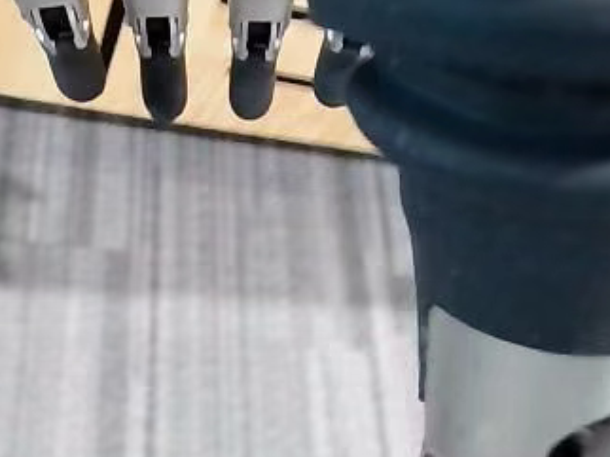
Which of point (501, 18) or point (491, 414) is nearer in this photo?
point (501, 18)

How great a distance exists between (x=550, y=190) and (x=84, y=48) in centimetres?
12.7

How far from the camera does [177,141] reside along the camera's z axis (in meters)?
0.811

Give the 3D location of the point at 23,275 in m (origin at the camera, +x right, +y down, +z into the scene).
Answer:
(-0.339, 0.057, 0.650)

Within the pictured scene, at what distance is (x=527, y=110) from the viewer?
66 millimetres

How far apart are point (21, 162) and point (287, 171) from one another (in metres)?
0.377

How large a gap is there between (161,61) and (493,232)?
0.123 meters

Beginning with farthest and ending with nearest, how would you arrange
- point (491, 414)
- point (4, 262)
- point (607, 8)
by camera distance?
point (4, 262) → point (491, 414) → point (607, 8)

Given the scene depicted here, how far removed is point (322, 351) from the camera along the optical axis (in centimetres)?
78.5

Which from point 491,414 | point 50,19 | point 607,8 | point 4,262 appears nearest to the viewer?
point 607,8

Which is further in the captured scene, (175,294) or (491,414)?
(175,294)

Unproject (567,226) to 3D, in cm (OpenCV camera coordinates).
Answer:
(2.9, 0.0, 6.9)

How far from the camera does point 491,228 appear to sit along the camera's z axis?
0.240 feet

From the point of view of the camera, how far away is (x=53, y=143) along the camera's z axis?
728 millimetres

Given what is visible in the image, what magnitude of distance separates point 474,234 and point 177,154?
0.763 metres

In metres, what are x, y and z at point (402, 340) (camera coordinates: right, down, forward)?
(0.137, 0.161, 0.844)

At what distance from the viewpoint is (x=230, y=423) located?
0.694 meters

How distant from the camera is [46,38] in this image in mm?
142

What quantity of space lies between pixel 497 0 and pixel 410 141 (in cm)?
2.0

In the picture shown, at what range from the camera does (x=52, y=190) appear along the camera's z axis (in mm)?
705

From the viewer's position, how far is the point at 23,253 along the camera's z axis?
2.166ft

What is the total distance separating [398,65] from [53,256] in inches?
27.00

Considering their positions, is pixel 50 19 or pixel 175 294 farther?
pixel 175 294
